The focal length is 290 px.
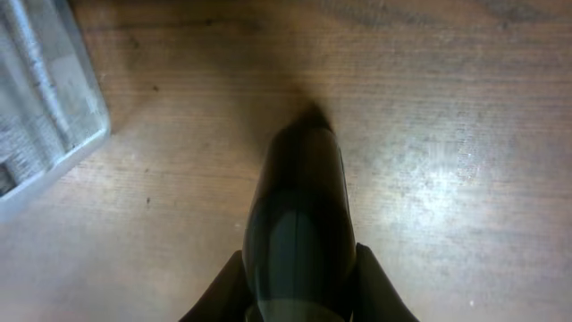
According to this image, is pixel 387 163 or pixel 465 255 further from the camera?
pixel 465 255

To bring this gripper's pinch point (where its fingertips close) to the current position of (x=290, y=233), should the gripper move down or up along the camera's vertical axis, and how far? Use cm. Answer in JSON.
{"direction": "up", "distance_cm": 1.7}

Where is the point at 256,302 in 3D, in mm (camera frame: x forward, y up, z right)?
(67, -33, -6)

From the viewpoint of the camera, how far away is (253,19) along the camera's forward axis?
0.113 meters

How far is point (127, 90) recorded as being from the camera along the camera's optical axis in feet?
0.450

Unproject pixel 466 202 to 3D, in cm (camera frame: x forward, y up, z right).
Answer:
(14.4, -2.1, 9.2)

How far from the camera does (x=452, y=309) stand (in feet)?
0.613

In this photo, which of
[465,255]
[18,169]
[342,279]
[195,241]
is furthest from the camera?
[195,241]

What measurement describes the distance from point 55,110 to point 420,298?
0.721 ft

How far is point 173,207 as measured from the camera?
17.3cm

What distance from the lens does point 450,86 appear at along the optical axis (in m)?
0.116

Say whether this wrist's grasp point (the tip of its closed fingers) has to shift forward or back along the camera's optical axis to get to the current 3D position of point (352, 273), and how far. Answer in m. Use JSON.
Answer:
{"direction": "back", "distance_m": 0.025}

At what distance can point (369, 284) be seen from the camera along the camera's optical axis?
0.214 ft

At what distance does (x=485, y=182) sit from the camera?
136 millimetres

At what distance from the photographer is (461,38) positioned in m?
0.107

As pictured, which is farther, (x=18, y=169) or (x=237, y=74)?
(x=237, y=74)

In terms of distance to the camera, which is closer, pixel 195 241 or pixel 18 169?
pixel 18 169

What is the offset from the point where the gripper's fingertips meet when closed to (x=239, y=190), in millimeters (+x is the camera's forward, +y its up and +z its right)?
(65, 18, -24)

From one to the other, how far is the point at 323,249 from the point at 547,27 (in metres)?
0.113

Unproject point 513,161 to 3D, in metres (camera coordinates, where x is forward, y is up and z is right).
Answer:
(0.129, -0.001, 0.103)

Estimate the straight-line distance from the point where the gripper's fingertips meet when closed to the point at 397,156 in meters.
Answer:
0.077

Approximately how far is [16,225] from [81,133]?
0.146 metres

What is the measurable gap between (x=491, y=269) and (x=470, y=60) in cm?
12.4

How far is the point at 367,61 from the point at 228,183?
0.093m

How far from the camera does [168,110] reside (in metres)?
0.140

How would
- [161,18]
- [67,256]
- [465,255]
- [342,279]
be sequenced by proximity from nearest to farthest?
[342,279] < [161,18] < [465,255] < [67,256]

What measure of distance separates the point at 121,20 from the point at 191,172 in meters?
0.077
